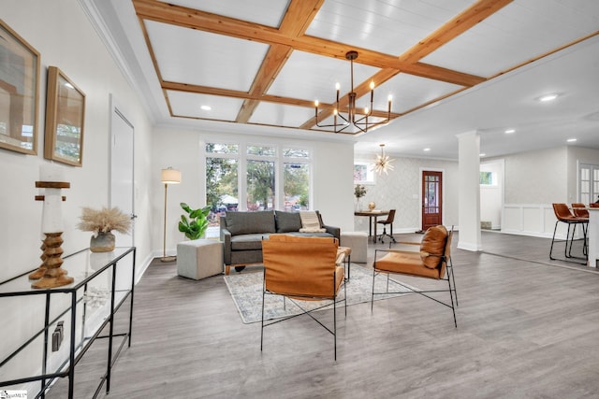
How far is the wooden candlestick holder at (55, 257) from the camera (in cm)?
120.1
